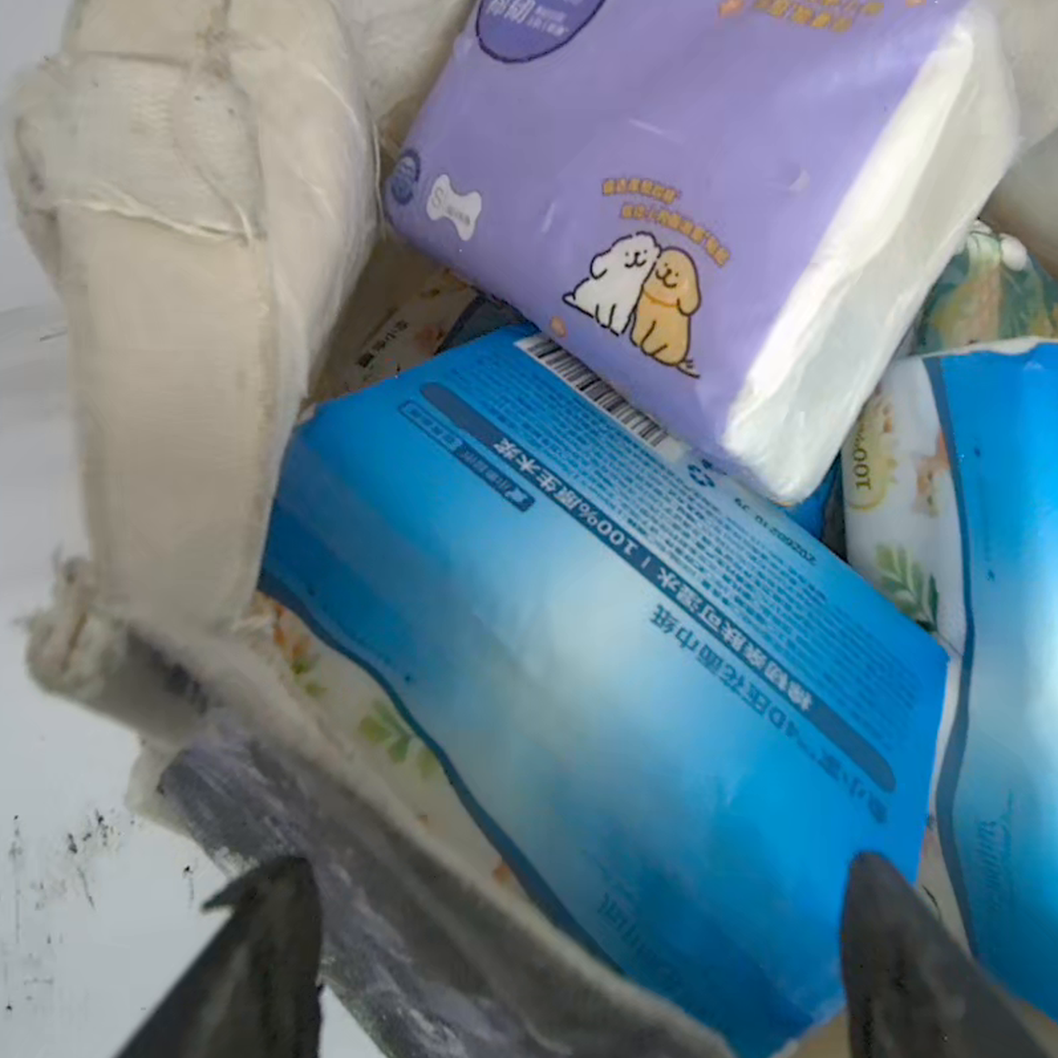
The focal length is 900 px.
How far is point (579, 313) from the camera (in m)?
0.18
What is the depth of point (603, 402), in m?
0.18
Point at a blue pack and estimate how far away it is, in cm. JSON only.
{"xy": [607, 647], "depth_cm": 15.2}
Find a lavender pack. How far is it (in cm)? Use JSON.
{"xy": [690, 177], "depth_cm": 17.8}
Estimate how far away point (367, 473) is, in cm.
15.7
